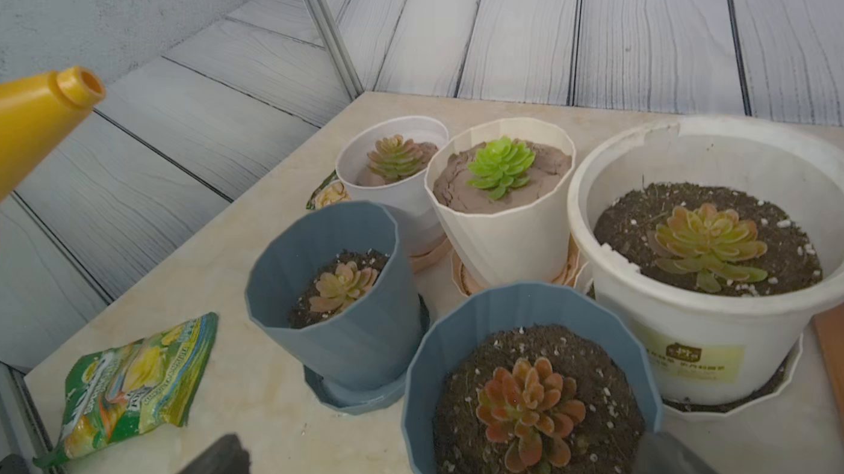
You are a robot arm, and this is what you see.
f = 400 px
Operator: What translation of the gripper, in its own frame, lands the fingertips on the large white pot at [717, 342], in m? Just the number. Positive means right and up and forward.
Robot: 0.153, -0.079, 0.114
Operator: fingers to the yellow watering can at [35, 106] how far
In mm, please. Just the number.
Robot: 200
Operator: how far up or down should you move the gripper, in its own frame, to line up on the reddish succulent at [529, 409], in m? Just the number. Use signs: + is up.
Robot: -0.101
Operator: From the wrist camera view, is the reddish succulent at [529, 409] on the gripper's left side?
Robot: Nope
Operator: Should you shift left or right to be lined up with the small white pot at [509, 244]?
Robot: right
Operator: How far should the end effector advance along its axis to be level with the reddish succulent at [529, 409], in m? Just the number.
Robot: 0.090
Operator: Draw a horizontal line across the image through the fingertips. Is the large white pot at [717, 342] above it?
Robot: Yep
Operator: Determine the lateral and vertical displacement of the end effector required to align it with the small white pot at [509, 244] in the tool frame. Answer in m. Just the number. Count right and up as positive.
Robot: 0.049, -0.084
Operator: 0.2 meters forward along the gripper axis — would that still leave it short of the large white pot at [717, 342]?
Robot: Nope
